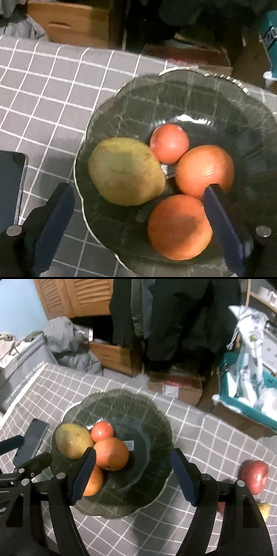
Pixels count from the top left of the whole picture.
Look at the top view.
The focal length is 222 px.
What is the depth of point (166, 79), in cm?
29.8
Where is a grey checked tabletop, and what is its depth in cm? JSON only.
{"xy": [23, 100], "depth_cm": 28.5}
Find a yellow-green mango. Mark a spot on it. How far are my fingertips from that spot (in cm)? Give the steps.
Where the fingertips would meet: at (137, 185), depth ≈ 13.1 cm
Yellow-green mango: at (126, 171), depth ≈ 19.5 cm
Ahead = object depth - fingertip depth = 19.5 - 13.1 = 6.4 cm
Right of the fingertips ≈ -1.0 cm
Down from the fingertips ≈ 0.4 cm
Straight-line distance = √(ahead² + right² + down²) = √(6.4² + (-1.0)² + 0.4²) = 6.5 cm
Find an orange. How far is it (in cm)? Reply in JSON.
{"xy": [203, 171], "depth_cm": 20.5}
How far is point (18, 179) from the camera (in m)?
0.229
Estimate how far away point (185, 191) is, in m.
0.213
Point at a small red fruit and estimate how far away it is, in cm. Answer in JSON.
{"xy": [169, 144], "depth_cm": 23.5}
